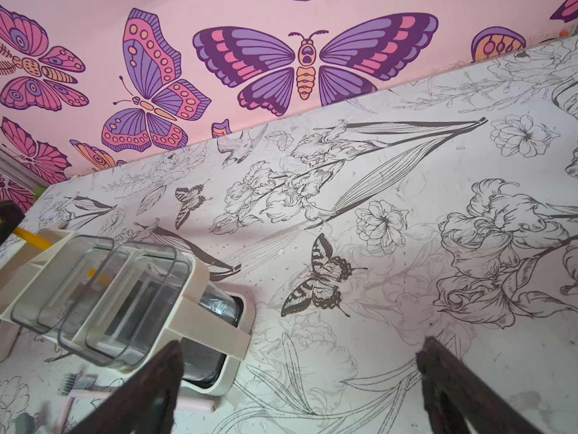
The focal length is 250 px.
Q: How far from the camera would you say point (382, 301) is?
A: 22.2 centimeters.
Q: I'm wondering how far point (382, 301) is from point (401, 299).
A: 1.6 centimeters.
Q: Point (244, 161) and point (401, 299): which one is nearer to the camera?
A: Point (401, 299).
